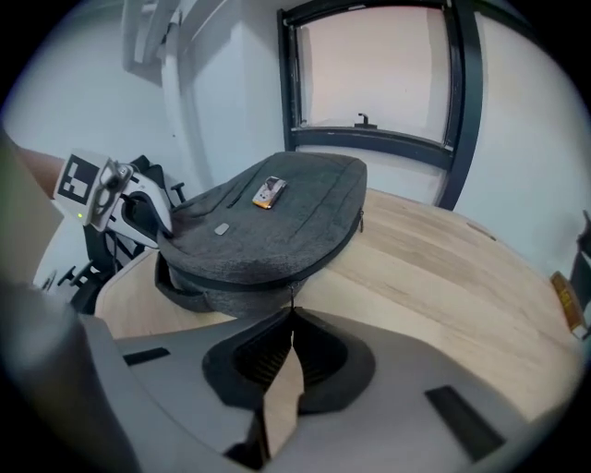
Q: Estimate, in the real 3D scene, the distance from the surface at (178, 306) to the surface at (401, 192). Give it in inches. Format: JSON
A: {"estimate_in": 35.5}
Q: Give me the depth of the surface at (398, 170). Give it in inches. Format: JSON
A: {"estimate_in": 21.8}
Q: Is distance camera to the surface at (178, 306) smaller than 10 in? Format: JSON
A: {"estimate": true}
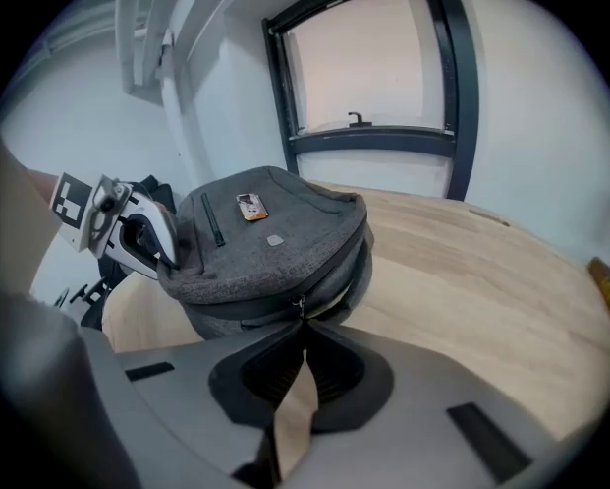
Q: Estimate, in the real 3D scene, the distance from the surface at (422, 216) to the surface at (374, 154). Give it in inches. Format: JSON
A: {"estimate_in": 20.8}
Q: Give me the depth of the surface at (401, 151). Give it in inches. Format: JSON
A: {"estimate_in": 20.6}
Q: Is distance camera to the surface at (407, 200) smaller than 7 in? Format: JSON
A: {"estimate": false}
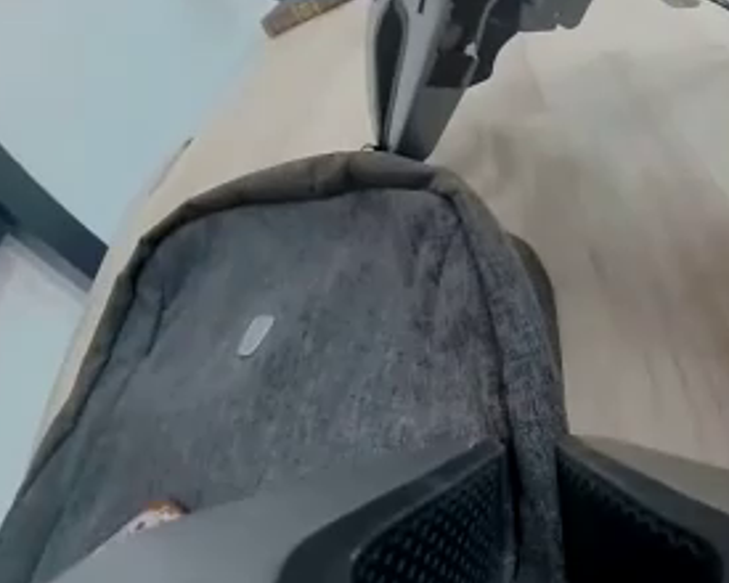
Q: Estimate, in the real 3D scene, the distance from the surface at (425, 218) to the surface at (361, 385). Give it in inches. Format: JSON
A: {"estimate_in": 3.1}
Q: Give me the depth of the surface at (210, 284). Give it in inches. Format: JSON
A: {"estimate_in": 9.1}
Q: Is distance camera to the surface at (361, 385) smaller than 4 in? Format: JSON
A: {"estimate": false}
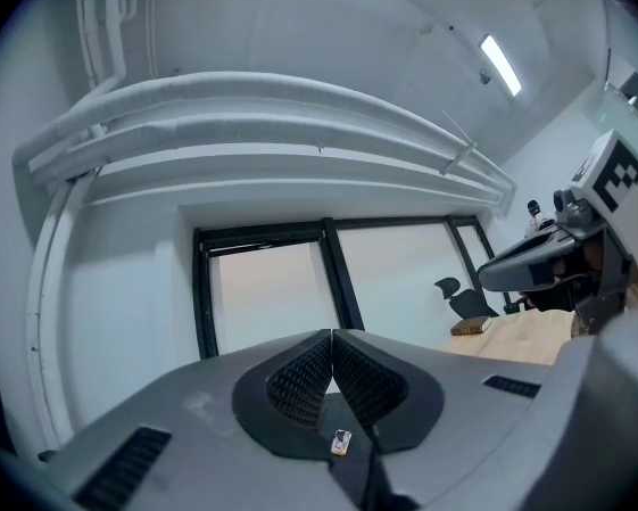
Q: Estimate, in the real 3D scene, the distance from the surface at (253, 340) to the surface at (218, 175). Give it in inches. Format: JSON
A: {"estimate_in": 38.5}
Q: Give me the depth of the surface at (253, 340). Give it in inches. Format: JSON
A: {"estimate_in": 36.5}
Q: Is distance camera to the surface at (433, 202) smaller than 24 in? Format: JSON
A: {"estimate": false}
